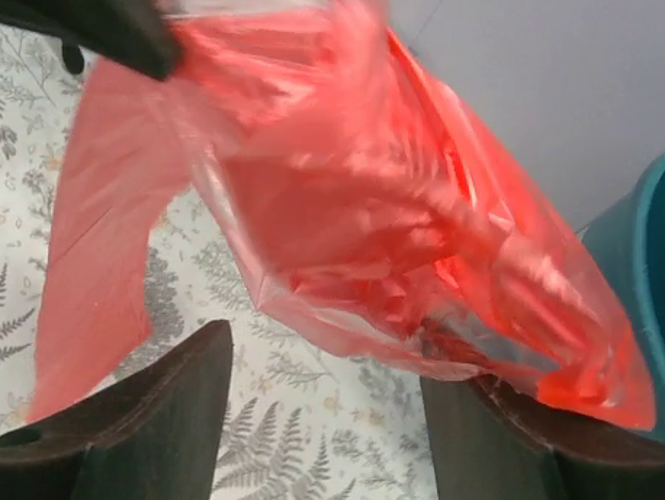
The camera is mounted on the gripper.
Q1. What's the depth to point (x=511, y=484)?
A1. approx. 0.07 m

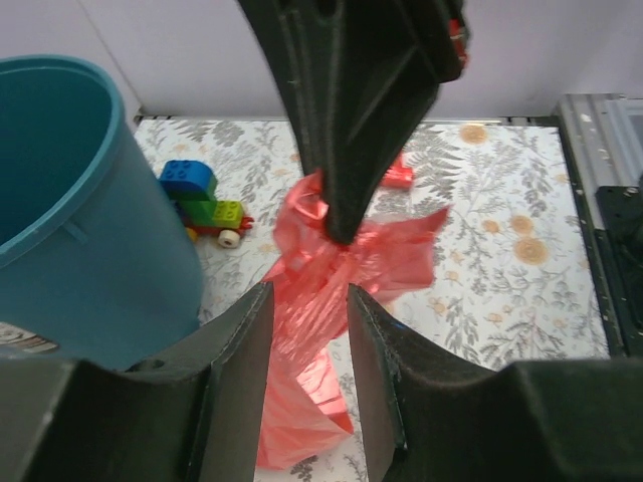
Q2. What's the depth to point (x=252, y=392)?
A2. approx. 0.10 m

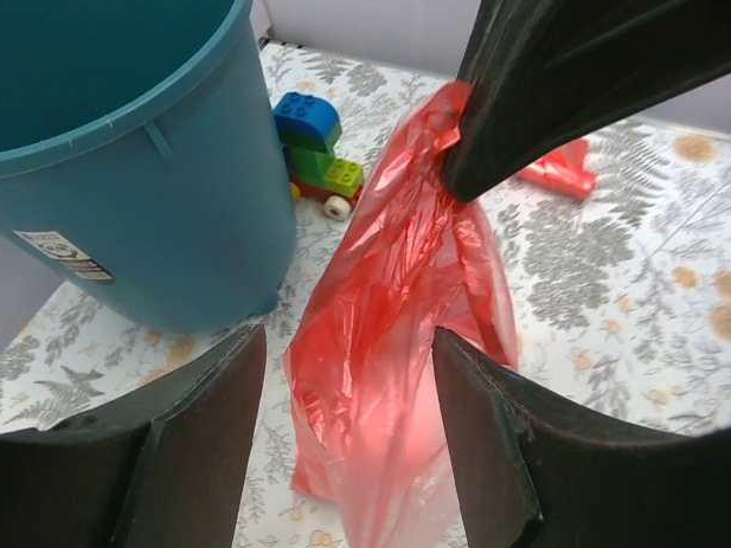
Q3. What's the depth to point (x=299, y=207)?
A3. approx. 0.53 m

